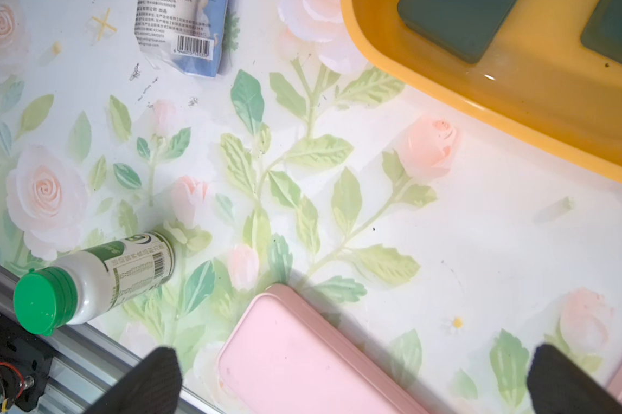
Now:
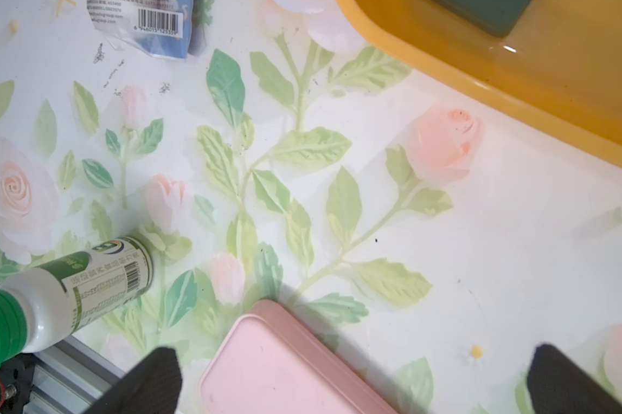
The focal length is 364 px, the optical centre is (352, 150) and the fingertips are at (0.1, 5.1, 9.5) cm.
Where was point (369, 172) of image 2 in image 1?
[367, 172]
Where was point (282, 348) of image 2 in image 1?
[294, 321]
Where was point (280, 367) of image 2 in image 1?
[293, 338]
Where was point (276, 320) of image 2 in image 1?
[288, 299]
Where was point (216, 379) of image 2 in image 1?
[233, 352]
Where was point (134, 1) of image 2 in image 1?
[174, 29]
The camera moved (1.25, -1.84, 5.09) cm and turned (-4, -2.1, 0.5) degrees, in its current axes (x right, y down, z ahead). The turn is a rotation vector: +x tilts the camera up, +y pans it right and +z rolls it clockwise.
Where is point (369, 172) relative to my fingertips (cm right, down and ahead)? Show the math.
In image 1: (367, 172)
Lens distortion: small
Without the rotation = (367, 172) rotated by (4, 2.1, -0.5) degrees = (380, 146)
Shift in y = 146 - 172 = -26 px
Pixels from centre = 146 - 150 = -4 px
Depth = (focal length * move down - pixels from centre * move ahead) / shift = (364 * (-1.84) - (-4) * 5.09) / (-26) = (-669.76 - (-20.36)) / (-26) = -649.4 / (-26) = 25.0 cm
Right of the camera = (x - centre x) * depth / focal length = (369 - 352) * 25.0 / 364 = 1.2 cm
Down from the camera = (y - centre y) * depth / focal length = (172 - 150) * 25.0 / 364 = 1.5 cm
Offset = (right, down, depth) - fingertips = (1.2, 1.5, 25.0) - (0.1, 5.1, 9.5) = (1.1, -3.6, 15.5) cm
If I closed now, would that point be between the fingertips? no
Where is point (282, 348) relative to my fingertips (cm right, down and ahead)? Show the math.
In image 1: (294, 321)
Lens distortion: small
Without the rotation = (294, 321) rotated by (4, 2.1, -0.5) degrees = (310, 291)
Shift in y = 291 - 348 = -57 px
Pixels from centre = 291 - 150 = 141 px
Depth = (focal length * move down - pixels from centre * move ahead) / shift = (364 * (-1.84) - 141 * 5.09) / (-57) = (-669.76 - 717.69) / (-57) = -1387.45 / (-57) = 24.3 cm
Right of the camera ≈ -4.7 cm
Down from the camera ≈ 12.3 cm
Offset = (right, down, depth) - fingertips = (-4.7, 12.3, 24.3) - (0.1, 5.1, 9.5) = (-4.8, 7.2, 14.8) cm
If I closed now, would that point be between the fingertips? no
